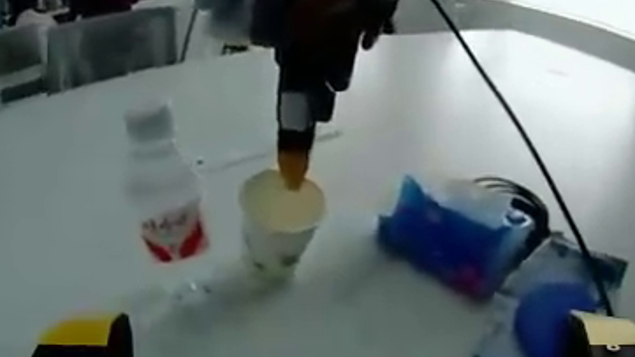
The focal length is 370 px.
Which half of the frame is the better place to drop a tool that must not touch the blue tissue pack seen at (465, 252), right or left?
Left

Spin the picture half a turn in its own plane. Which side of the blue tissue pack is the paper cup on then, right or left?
Right

